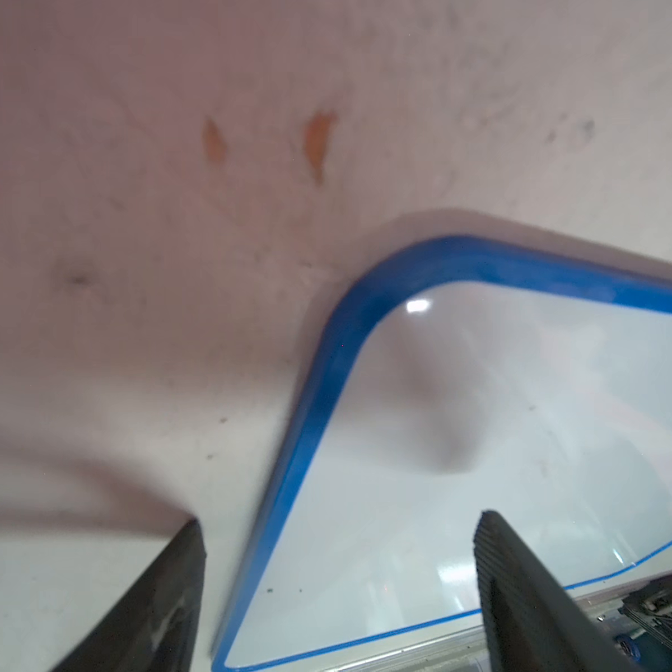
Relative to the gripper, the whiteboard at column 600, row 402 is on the right.
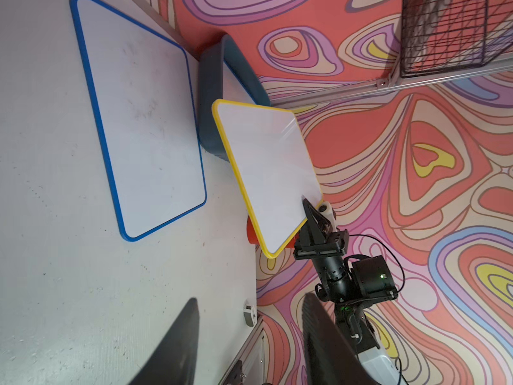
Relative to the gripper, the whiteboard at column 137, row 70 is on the left.
